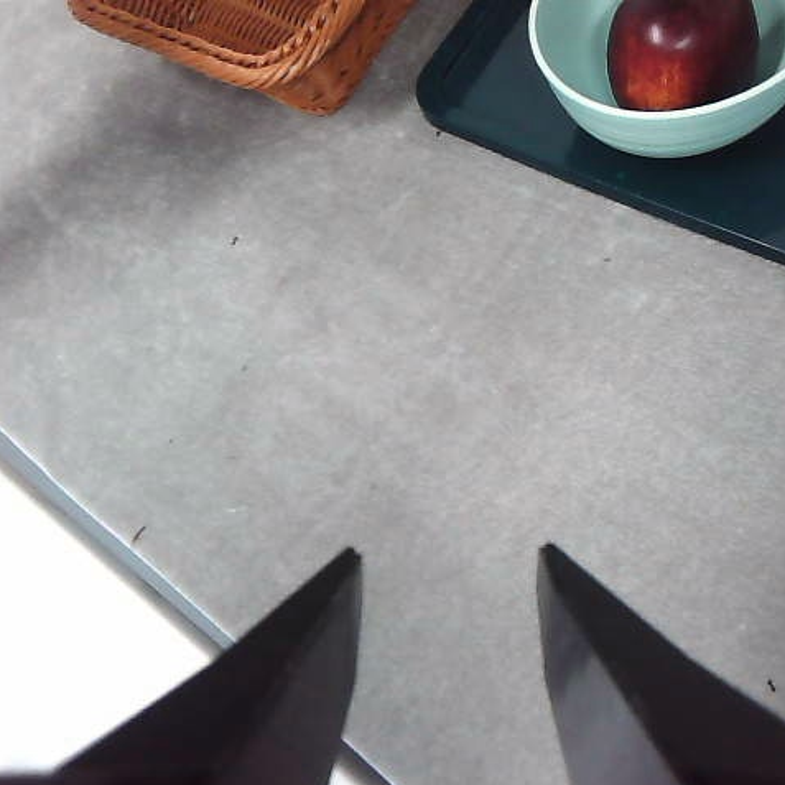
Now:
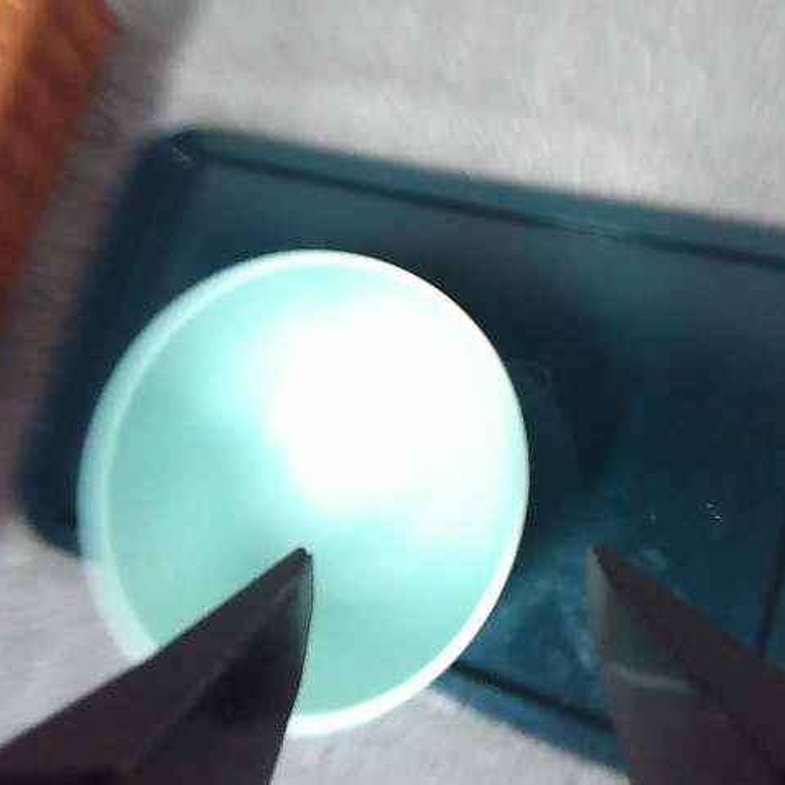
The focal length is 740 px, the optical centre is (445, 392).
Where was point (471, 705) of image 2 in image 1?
[728, 234]
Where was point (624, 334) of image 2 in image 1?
out of view
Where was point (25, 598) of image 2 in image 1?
[402, 155]
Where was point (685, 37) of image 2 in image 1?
out of view
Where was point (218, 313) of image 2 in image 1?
out of view
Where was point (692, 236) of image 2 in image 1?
out of view
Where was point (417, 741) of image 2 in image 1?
[677, 258]
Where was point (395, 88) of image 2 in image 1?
out of view
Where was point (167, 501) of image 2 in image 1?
[562, 54]
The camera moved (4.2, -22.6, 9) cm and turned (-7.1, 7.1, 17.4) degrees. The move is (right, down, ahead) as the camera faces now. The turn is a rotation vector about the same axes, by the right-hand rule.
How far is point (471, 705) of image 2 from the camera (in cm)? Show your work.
Same point in image 1: (728, 234)
Lens distortion: small
Corrected for the turn = (728, 234) rotated by (7.1, -7.1, -17.4) degrees = (564, 78)
Shift in y = 78 − 705 = -627 px
Pixels from centre = 78 − 392 = -314 px
Depth = (focal length × move down − pixels from centre × move ahead) / shift = (740 × (-22.6) − (-314) × 9) / (-627) = (-16724 − (-2826)) / (-627) = -13898 / (-627) = 22.2 cm
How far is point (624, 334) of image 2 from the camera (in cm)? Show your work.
Same point in image 1: out of view, so can't triangulate
Depth by eye ≈ 23.0 cm
